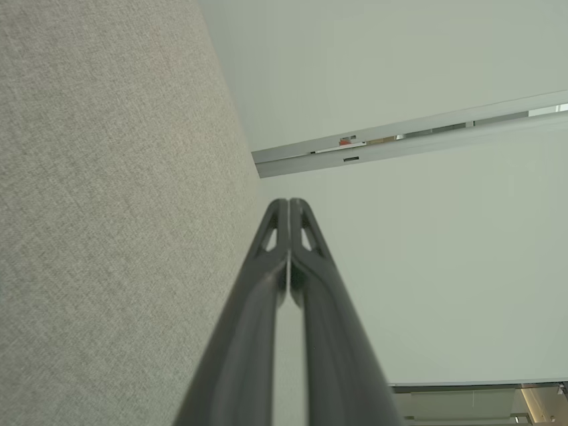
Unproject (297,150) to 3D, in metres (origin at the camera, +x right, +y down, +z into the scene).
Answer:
(0.032, -0.144, 0.748)

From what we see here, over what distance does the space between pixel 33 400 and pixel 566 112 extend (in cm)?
88.3

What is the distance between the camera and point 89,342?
0.167 metres

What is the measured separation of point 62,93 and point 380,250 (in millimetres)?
816

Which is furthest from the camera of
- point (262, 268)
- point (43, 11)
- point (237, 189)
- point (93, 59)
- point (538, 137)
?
point (538, 137)

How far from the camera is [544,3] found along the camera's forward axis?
52.7 centimetres

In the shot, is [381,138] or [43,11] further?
[381,138]

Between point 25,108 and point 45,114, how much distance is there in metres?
0.010

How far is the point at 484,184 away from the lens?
738 mm

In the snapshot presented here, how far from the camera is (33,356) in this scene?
142mm

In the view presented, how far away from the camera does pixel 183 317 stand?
238 mm

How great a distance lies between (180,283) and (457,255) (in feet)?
2.665

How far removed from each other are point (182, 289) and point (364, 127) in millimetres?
569

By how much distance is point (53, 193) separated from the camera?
155 millimetres

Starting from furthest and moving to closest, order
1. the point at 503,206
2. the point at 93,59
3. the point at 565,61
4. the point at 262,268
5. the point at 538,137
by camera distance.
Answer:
the point at 503,206 > the point at 538,137 > the point at 565,61 > the point at 93,59 > the point at 262,268

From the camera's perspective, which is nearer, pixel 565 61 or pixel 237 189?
pixel 237 189

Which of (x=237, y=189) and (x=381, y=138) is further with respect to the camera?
(x=381, y=138)

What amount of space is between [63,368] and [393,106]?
0.671 metres

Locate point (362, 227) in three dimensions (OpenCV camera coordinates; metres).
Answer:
(0.202, 0.035, 0.838)

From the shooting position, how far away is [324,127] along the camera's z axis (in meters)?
0.704

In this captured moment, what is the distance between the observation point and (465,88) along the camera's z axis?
2.043 feet

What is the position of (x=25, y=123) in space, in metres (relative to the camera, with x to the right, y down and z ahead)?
(-0.121, -0.042, 0.144)

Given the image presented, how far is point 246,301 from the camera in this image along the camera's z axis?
67 mm
